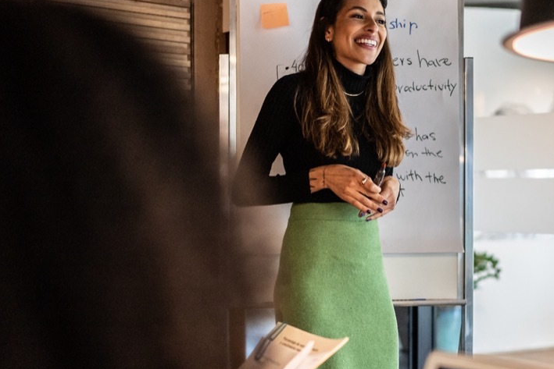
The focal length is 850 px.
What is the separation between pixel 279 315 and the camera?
9.00ft

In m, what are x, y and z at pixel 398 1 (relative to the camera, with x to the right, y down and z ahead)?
(0.49, -0.74, 3.42)

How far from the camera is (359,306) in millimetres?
2712

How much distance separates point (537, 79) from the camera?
15.4 feet

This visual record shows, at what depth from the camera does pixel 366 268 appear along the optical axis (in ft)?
8.96

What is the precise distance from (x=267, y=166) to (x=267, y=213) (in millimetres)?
2250

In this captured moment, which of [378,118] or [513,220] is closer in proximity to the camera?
[378,118]

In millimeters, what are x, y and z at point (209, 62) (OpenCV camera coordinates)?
(-283, -512, 3593)

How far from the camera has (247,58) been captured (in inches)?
131

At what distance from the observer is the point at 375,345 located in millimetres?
2722

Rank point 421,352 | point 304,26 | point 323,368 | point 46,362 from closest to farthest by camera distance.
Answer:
point 46,362 → point 323,368 → point 304,26 → point 421,352

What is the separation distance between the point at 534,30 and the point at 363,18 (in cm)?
172

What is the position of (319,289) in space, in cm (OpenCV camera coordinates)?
(13, 33, 268)

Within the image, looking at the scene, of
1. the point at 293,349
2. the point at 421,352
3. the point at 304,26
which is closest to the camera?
the point at 293,349

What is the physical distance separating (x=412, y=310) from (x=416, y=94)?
116 centimetres

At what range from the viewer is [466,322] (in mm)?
3900

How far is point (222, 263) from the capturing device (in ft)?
1.54

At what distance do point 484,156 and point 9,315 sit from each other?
419cm

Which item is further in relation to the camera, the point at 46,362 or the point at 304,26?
the point at 304,26

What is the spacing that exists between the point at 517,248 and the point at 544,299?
47cm

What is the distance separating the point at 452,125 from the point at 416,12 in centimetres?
48

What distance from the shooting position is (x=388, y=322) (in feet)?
9.04
